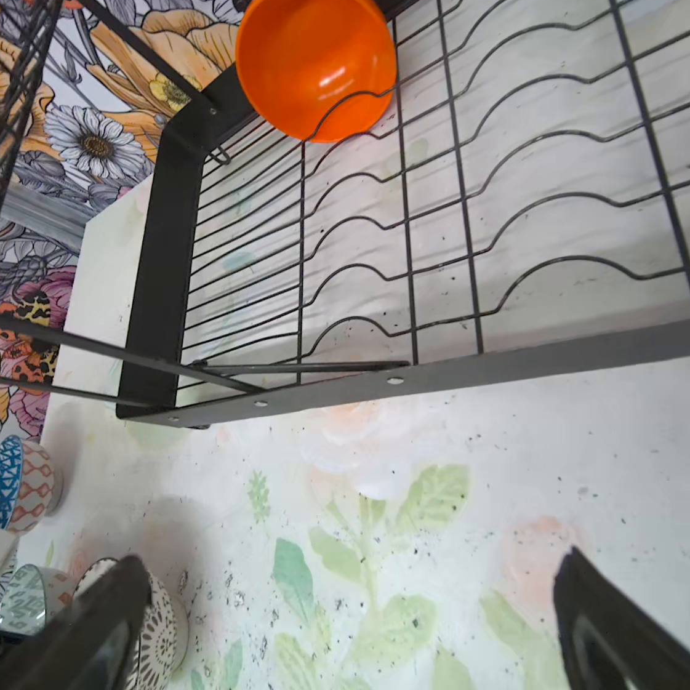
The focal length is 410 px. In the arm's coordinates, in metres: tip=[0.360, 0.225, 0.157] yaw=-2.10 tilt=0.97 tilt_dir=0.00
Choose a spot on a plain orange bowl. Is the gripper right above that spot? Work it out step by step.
Plain orange bowl: pixel (317, 52)
Where the gripper would land: (518, 529)
Error right in the image ≈ -0.084 m
Error up in the image ≈ 0.300 m
Image right, in the arm's axes = (cos(yaw), sin(yaw)) = (cos(-2.10), sin(-2.10)) = (-0.505, -0.863)
Image up, in the arm's axes = (-sin(yaw), cos(yaw)) = (0.863, -0.505)
Move = error right × image right + error up × image up = -0.084 × (-0.505, -0.863) + 0.300 × (0.863, -0.505) = (0.301, -0.079) m
New position = tip + move = (0.360, 0.225) + (0.301, -0.079) = (0.661, 0.146) m
Distance to move = √(0.301² + (-0.079)²) = 0.311 m
Lined up (within 0.02 m)? 0.311 ≥ 0.02, so no
